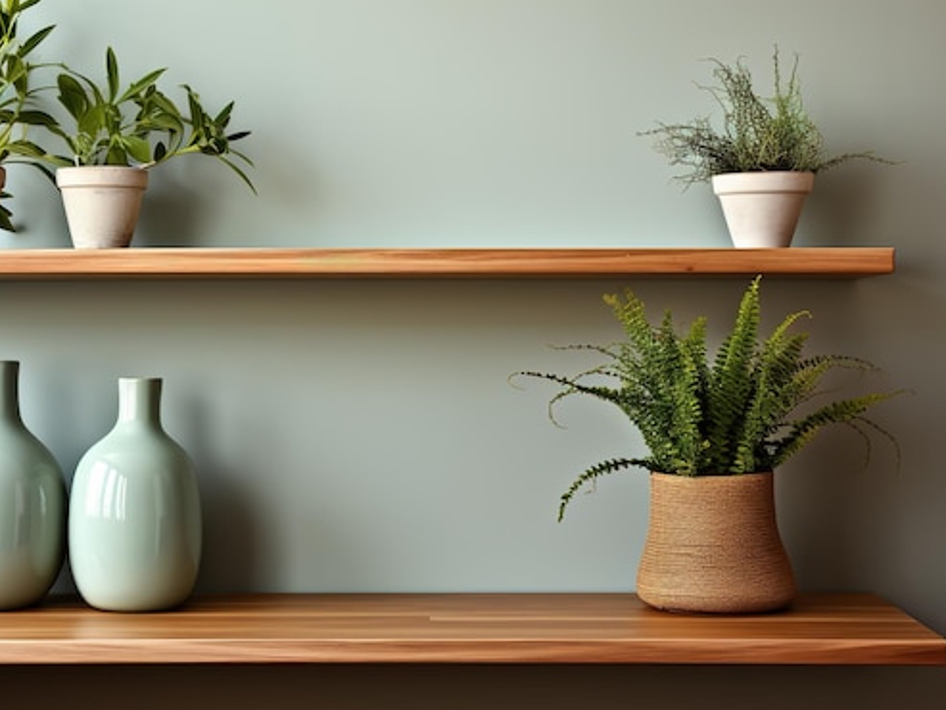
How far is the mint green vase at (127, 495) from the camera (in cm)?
185.5
